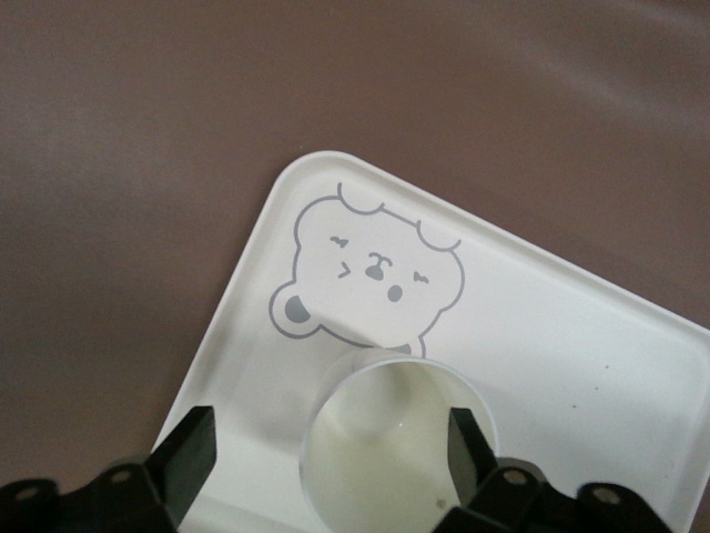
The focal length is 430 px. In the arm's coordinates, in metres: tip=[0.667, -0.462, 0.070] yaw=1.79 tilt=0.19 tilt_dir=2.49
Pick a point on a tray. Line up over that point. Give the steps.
Tray: pixel (555, 366)
Going straight down, the gripper lands at: (323, 397)
Gap right in the picture ~ 0.142 m
Gap up in the picture ~ 0.005 m
Picture right, in the arm's axes = (cos(yaw), sin(yaw)) = (cos(1.79), sin(1.79)) = (-0.217, 0.976)
Picture up, in the arm's axes = (-sin(yaw), cos(yaw)) = (-0.976, -0.217)
Move = gap right * picture right + gap up * picture up = 0.142 * (-0.217, 0.976) + 0.005 * (-0.976, -0.217) = (-0.036, 0.138) m
New position = tip + move = (0.667, -0.462) + (-0.036, 0.138) = (0.631, -0.324) m
Distance to move = sqrt((-0.036)**2 + 0.138**2) = 0.143 m
Lined up already (within 0.02 m)? 0.143 >= 0.02, so no
